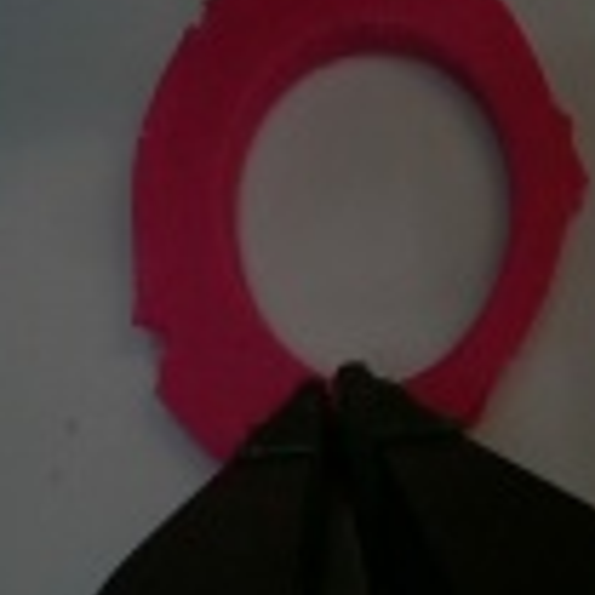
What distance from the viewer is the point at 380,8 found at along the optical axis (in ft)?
0.585

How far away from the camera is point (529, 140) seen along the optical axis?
0.166 m

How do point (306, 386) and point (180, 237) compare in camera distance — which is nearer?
point (306, 386)

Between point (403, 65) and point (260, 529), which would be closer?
point (260, 529)

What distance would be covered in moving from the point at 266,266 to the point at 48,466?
0.048 meters

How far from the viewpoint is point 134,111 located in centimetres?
18.2

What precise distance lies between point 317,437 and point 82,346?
0.061 meters

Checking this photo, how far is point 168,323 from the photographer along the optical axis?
6.39 inches

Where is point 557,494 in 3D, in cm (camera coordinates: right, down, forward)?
(2.8, 1.6, 9.7)

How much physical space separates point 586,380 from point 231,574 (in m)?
0.090

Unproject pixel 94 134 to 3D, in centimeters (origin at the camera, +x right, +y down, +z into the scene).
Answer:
(-4.1, -2.5, 18.2)

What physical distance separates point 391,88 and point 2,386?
0.283 ft

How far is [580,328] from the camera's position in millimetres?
159

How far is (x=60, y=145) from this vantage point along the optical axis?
0.181 metres

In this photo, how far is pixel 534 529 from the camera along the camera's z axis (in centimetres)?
9.0

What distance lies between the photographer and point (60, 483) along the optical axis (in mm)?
160
